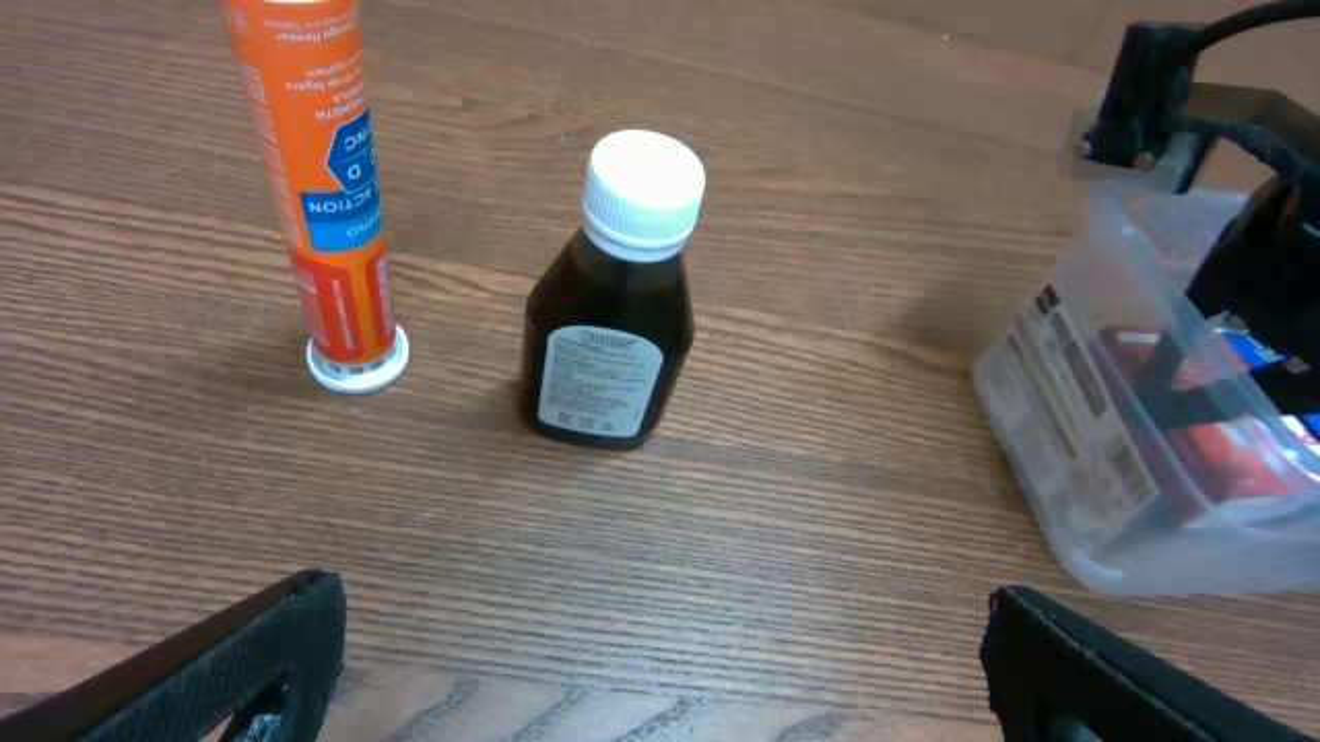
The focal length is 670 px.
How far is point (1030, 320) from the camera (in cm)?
26.9
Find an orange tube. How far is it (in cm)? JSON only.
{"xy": [295, 38], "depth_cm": 13.9}
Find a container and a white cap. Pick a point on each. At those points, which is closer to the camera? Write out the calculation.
Container: at (1166, 466), depth ≈ 21.2 cm
White cap: at (644, 188), depth ≈ 15.9 cm
Compare the depths: 15.9 < 21.2
Answer: white cap
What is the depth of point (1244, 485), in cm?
19.5
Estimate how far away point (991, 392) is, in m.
0.292
